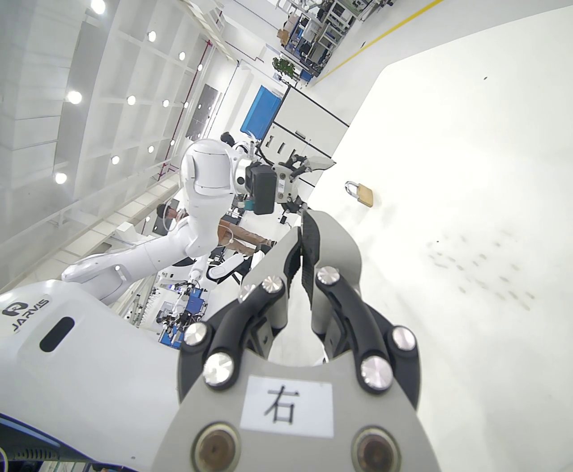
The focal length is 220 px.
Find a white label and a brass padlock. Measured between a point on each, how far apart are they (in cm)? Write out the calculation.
White label: at (277, 405), depth ≈ 5.1 cm
Brass padlock: at (361, 192), depth ≈ 42.8 cm
Offset in the image plane ≈ 17.9 cm
Depth offset = 42.8 - 5.1 = 37.7 cm
Total distance = sqrt(offset in the image plane^2 + depth offset^2) = sqrt(17.9^2 + 37.7^2) = 41.7 cm
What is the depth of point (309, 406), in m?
0.05
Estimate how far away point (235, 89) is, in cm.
588.4
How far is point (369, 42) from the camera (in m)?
3.43
